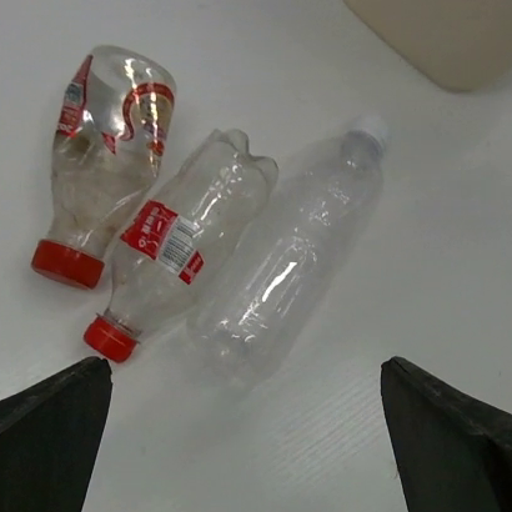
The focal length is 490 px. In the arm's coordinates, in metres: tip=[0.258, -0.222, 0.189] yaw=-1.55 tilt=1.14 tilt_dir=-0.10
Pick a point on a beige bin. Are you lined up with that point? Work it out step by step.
Beige bin: at (462, 43)
Spot straight below the gripper: (189, 393)
Gap right in the image ≈ 0.205 m
Gap up in the image ≈ 0.273 m
Image right, in the arm's axes = (cos(yaw), sin(yaw)) = (cos(-1.55), sin(-1.55)) = (0.021, -1.000)
Image up, in the arm's axes = (-sin(yaw), cos(yaw)) = (1.000, 0.021)
Move = gap right · image right + gap up · image up = 0.205 · (0.021, -1.000) + 0.273 · (1.000, 0.021) = (0.277, -0.199) m
Target = tip + move = (0.258, -0.222) + (0.277, -0.199) = (0.535, -0.421) m
Length of the move = √(0.277² + (-0.199)²) = 0.341 m
Lined up (within 0.02 m)? 0.341 ≥ 0.02, so no
